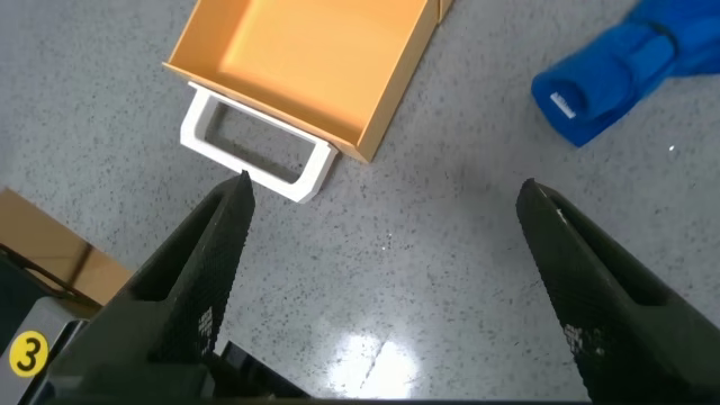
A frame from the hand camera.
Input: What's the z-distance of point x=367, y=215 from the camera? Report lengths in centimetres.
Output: approximately 33.2 centimetres
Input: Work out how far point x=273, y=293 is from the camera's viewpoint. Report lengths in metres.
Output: approximately 0.341 metres
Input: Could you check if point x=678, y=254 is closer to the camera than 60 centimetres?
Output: yep
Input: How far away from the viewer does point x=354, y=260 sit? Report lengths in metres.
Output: approximately 0.329 metres
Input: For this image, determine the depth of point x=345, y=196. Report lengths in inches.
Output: approximately 13.3 inches
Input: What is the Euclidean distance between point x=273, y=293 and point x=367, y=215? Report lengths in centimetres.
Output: approximately 11.4 centimetres
